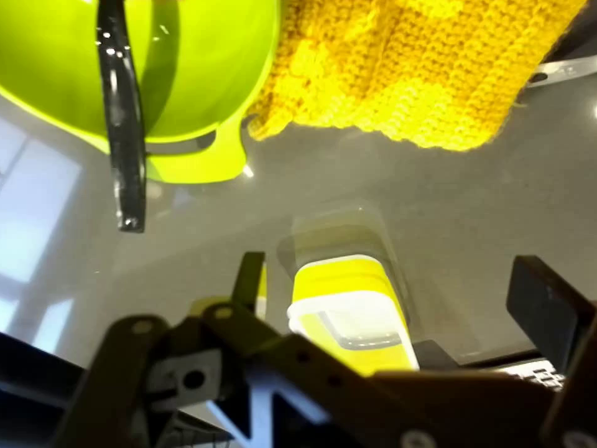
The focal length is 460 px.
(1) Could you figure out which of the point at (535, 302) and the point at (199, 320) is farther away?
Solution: point at (535, 302)
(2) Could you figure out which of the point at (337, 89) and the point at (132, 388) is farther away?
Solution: point at (337, 89)
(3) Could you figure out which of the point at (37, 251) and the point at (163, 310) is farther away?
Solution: point at (163, 310)
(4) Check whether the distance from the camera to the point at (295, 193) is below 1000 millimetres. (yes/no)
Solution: yes
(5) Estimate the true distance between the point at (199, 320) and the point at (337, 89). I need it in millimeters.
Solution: 216
